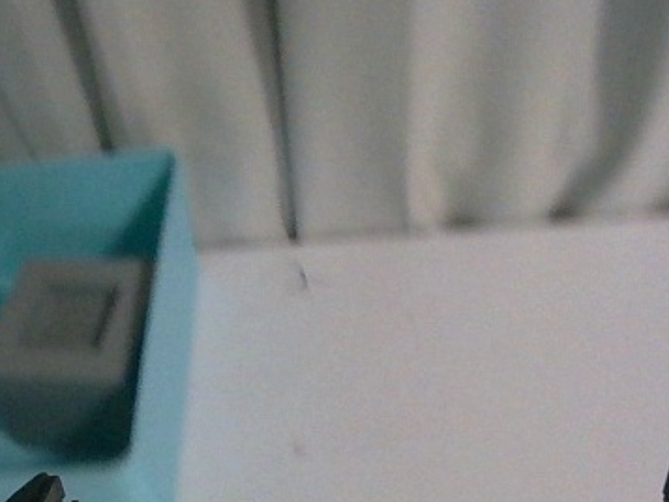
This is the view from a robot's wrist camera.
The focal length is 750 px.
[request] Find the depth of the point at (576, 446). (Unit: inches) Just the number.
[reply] 17.1
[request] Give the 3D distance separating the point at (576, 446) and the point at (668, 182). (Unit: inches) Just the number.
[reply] 8.2
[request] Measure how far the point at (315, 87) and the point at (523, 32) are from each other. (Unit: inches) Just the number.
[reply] 4.8
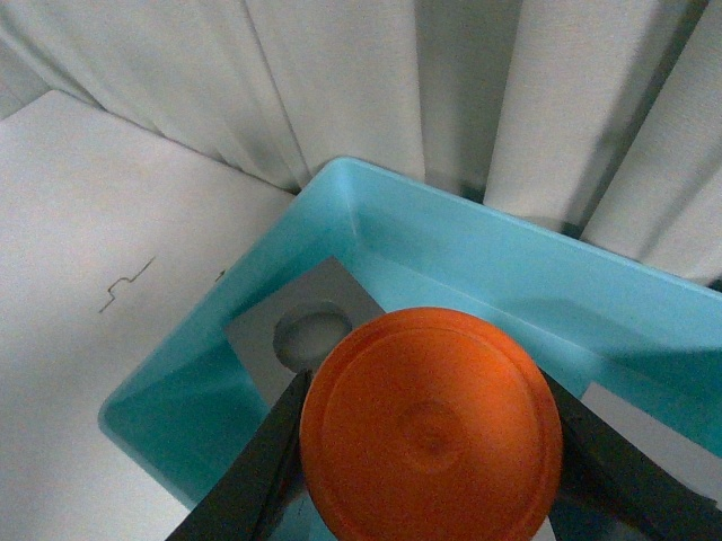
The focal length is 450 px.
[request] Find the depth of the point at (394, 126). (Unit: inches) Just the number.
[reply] 11.2
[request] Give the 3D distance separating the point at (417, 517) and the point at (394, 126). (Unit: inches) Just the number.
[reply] 10.0
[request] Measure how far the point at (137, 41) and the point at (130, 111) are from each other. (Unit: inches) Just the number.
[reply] 6.7
